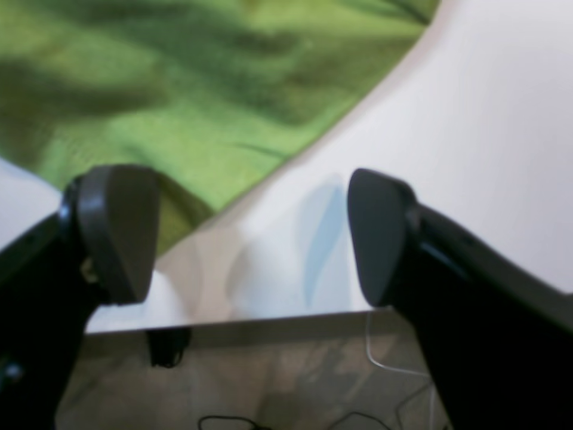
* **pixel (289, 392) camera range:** 992 mm
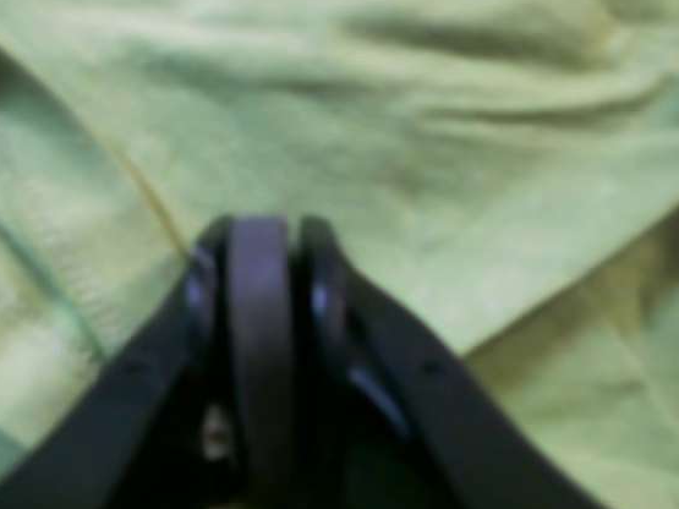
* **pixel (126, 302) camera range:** 102 mm
